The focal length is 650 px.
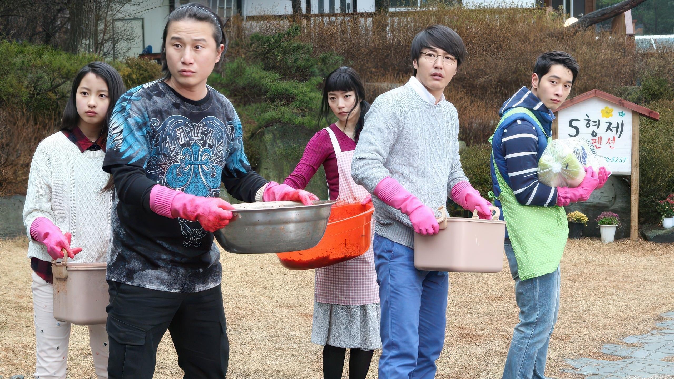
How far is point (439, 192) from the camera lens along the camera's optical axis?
2734mm

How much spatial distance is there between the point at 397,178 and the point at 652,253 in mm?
6916

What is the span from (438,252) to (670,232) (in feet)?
25.6

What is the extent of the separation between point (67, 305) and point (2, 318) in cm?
302

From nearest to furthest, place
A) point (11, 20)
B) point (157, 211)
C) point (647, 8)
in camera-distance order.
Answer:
point (157, 211)
point (11, 20)
point (647, 8)

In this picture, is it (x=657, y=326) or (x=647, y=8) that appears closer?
(x=657, y=326)

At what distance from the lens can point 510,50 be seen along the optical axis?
1500 cm

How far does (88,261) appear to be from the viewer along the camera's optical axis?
9.46ft

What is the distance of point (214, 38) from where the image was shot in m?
2.22

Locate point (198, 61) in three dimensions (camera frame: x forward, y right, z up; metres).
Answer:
(2.15, -0.46, 0.43)

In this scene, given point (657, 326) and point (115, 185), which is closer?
point (115, 185)

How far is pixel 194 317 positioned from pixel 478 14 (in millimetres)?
15996

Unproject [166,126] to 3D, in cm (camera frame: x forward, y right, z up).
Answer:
(211, -56, 21)

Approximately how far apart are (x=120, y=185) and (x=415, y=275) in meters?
1.23

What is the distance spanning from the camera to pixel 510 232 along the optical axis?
10.0 ft

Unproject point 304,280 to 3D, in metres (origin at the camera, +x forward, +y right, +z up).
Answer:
(7.13, -0.36, -1.00)

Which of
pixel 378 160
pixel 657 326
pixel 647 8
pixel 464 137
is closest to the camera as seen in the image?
pixel 378 160

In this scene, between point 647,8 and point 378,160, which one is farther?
point 647,8

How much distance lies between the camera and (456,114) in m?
2.92

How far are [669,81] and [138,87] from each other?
15.2m

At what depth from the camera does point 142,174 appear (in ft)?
6.63

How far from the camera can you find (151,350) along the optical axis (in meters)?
2.14

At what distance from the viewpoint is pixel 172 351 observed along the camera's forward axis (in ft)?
14.7
